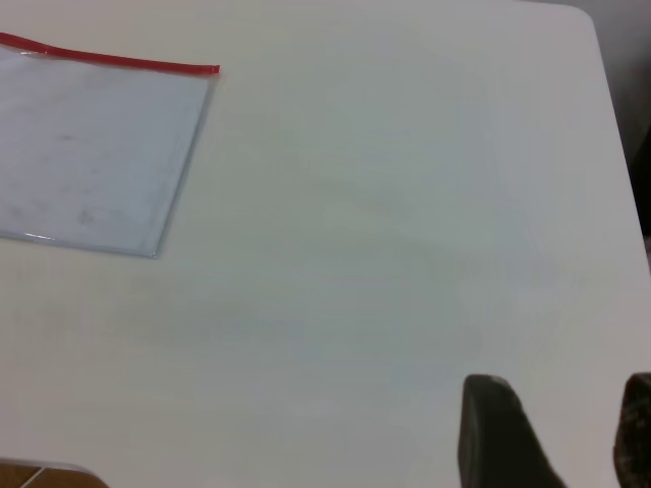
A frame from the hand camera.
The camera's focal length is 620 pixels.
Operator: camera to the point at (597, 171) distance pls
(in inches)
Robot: Close to 23.5 inches.
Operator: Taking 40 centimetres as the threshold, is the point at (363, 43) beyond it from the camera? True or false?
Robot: true
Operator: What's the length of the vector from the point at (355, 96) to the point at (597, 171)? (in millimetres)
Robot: It's about 247 millimetres.
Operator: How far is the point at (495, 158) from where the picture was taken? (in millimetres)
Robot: It's roughly 602 millimetres from the lens.
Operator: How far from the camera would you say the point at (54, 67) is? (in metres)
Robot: The depth is 0.642 metres.
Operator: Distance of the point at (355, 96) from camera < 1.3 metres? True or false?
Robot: true
